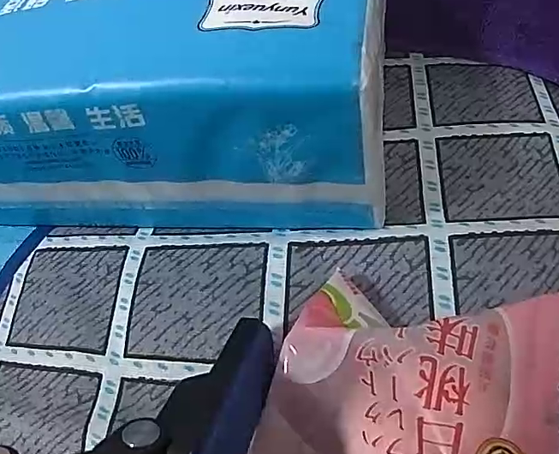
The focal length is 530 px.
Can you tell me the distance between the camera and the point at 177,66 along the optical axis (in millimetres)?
108

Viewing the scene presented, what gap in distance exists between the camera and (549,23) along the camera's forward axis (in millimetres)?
152

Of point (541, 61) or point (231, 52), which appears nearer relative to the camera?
point (231, 52)

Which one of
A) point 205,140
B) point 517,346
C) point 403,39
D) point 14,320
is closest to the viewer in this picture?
point 517,346

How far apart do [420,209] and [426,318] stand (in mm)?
33

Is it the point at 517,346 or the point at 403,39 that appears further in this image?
the point at 403,39

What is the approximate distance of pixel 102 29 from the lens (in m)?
0.12

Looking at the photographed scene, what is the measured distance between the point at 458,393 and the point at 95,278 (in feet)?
0.35

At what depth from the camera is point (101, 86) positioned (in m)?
0.11

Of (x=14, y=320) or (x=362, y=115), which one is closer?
(x=362, y=115)

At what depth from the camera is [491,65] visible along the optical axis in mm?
172

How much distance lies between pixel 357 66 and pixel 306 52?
0.036 feet

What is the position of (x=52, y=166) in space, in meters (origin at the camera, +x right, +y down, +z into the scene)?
(-0.062, -0.015, 0.133)

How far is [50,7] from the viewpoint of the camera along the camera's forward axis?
0.440ft

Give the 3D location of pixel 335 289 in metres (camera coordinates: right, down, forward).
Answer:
(0.012, 0.014, 0.116)

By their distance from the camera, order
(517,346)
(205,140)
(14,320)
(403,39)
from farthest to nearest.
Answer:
(403,39) → (14,320) → (205,140) → (517,346)

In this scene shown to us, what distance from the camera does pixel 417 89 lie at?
0.17 meters

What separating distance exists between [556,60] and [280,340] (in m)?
0.13

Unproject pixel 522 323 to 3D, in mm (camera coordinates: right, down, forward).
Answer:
(45, 19, 91)

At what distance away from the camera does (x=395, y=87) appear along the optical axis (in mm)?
174

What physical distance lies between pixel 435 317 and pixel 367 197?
3.3 cm

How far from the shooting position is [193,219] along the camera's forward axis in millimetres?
146
